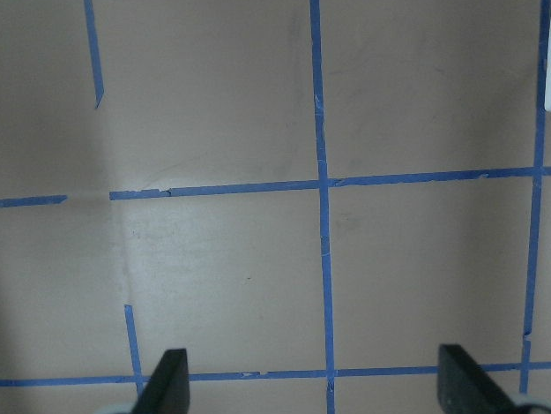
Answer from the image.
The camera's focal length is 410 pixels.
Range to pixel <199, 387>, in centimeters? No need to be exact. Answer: I'd estimate 53 cm.
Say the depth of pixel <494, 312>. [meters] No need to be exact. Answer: Estimated at 0.49 m.
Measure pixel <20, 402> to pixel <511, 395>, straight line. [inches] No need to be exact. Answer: roughly 25 in
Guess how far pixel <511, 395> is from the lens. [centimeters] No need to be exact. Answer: Around 51 cm.
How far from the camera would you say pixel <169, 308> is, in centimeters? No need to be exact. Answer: Close to 51 cm.
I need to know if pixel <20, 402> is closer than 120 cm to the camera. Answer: yes
